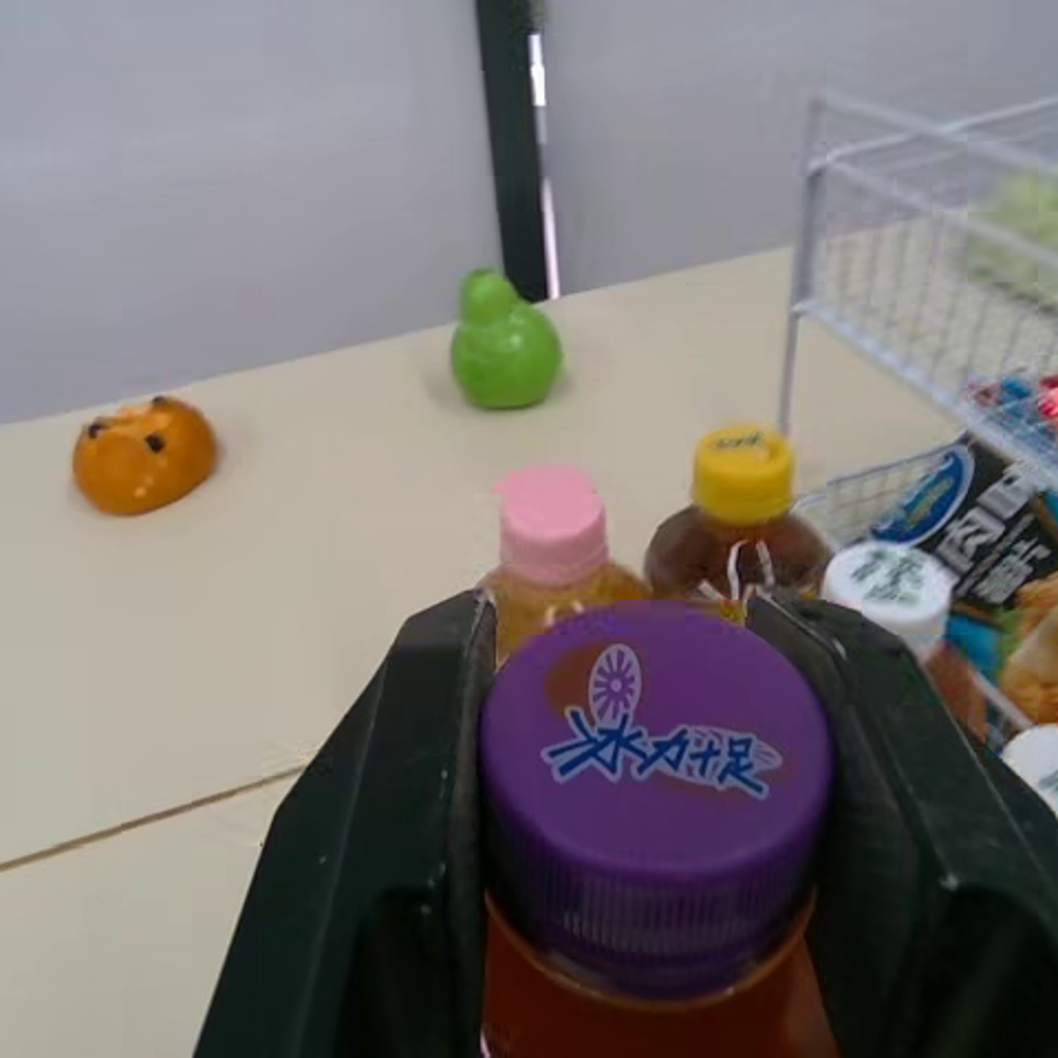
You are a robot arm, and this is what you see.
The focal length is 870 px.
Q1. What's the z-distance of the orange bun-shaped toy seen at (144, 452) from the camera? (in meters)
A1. 0.512 m.

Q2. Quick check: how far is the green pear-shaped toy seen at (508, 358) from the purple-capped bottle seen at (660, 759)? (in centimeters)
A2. 50.3 cm.

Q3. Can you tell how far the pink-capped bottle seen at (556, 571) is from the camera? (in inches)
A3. 9.4 in.

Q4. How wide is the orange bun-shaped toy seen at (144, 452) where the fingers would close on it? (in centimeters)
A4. 8.4 cm.

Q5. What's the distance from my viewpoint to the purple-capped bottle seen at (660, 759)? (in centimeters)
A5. 7.0 cm.

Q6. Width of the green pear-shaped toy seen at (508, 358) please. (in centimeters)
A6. 6.9 cm.

